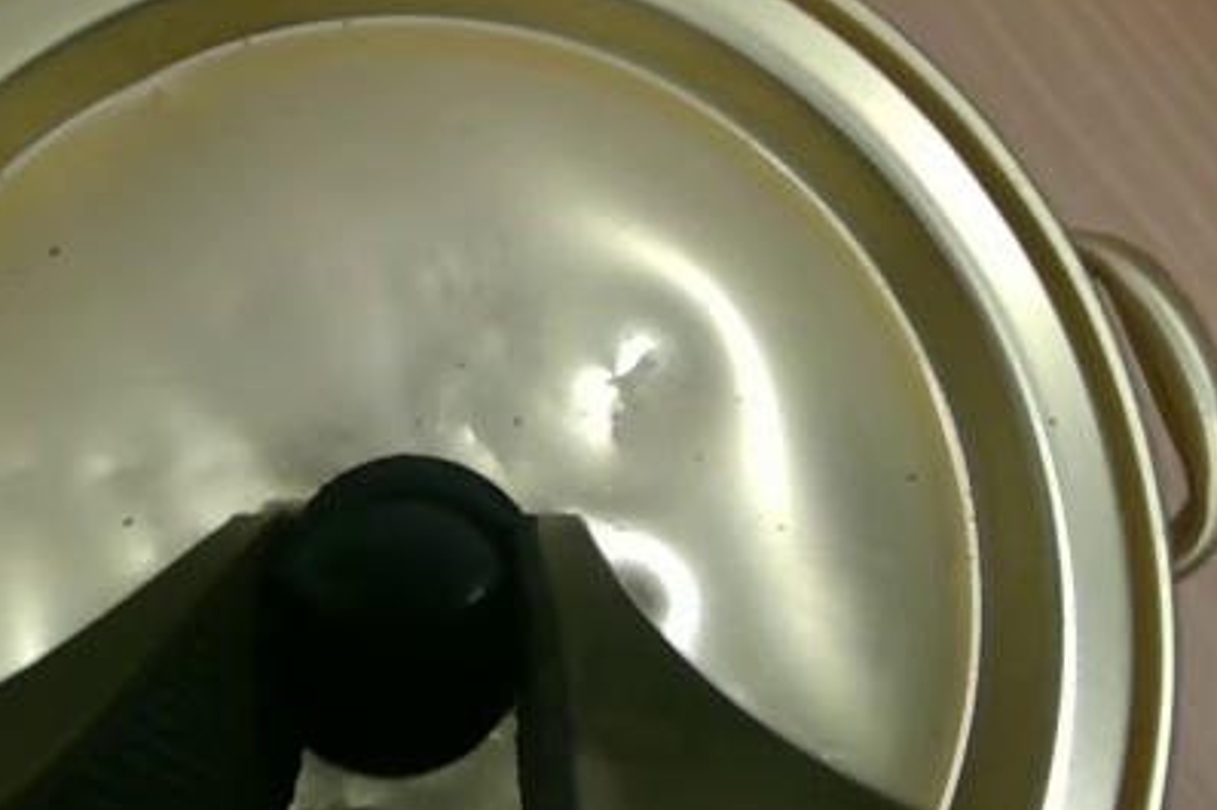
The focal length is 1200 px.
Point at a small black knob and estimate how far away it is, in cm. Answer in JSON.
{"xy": [395, 609], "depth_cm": 11.3}
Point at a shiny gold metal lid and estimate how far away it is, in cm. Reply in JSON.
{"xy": [301, 166], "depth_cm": 14.7}
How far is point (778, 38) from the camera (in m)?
0.141
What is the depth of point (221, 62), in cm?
14.7
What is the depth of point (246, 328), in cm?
14.5
